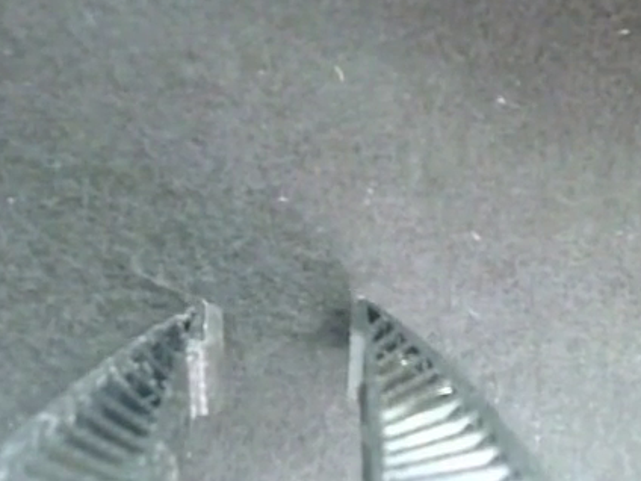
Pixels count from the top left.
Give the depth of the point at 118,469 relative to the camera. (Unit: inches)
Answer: About 3 in.
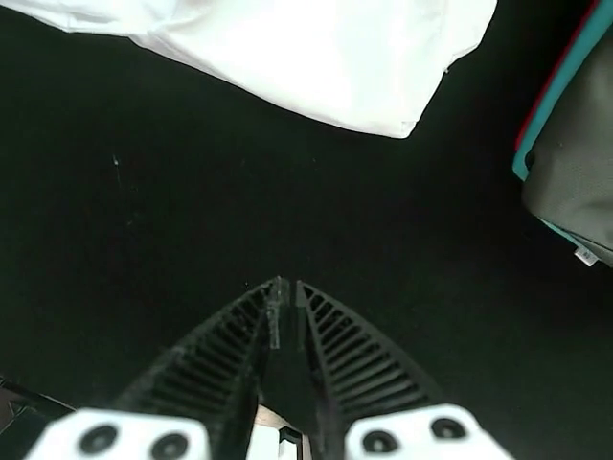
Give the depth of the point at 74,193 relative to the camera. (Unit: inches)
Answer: About 10 in.
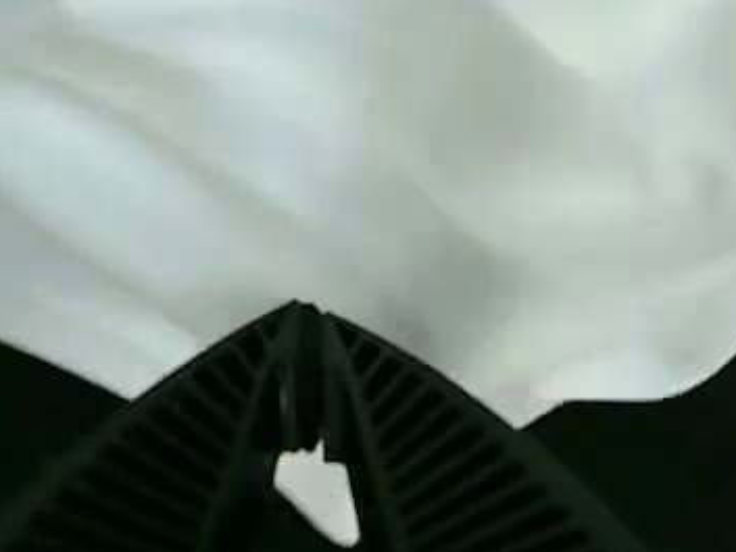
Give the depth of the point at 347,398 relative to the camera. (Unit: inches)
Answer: About 4 in.
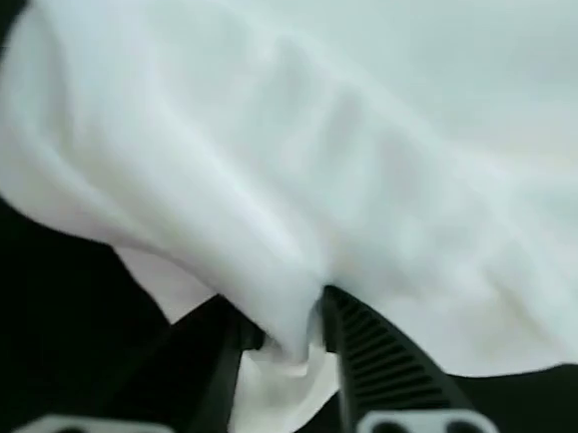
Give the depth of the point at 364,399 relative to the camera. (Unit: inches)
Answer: About 4 in.
